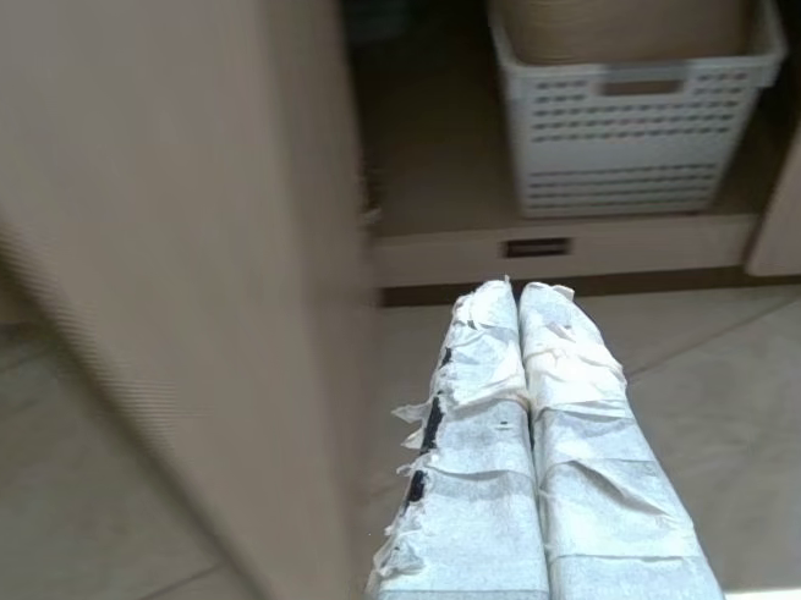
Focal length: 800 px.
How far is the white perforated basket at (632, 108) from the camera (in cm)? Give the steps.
Real span ≈ 23.8 cm
Endpoints: (509, 126), (759, 91)
Span in pixels = sqrt((759 - 509)^2 + (126 - 91)^2) = 252 px
Distance from the camera = focal length * real span / span in pixels = 800 * 23.8 / 252 = 75.6 cm
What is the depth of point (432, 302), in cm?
91.9
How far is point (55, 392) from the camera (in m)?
0.882
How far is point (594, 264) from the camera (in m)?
0.869
